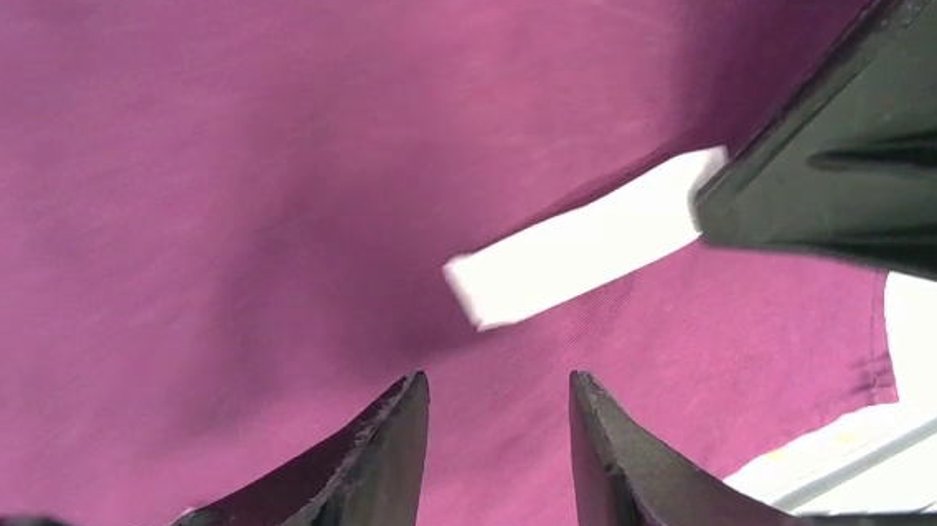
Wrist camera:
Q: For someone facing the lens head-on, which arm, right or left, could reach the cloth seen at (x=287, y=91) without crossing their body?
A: right
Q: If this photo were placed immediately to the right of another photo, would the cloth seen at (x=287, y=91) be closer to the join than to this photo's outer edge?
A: yes
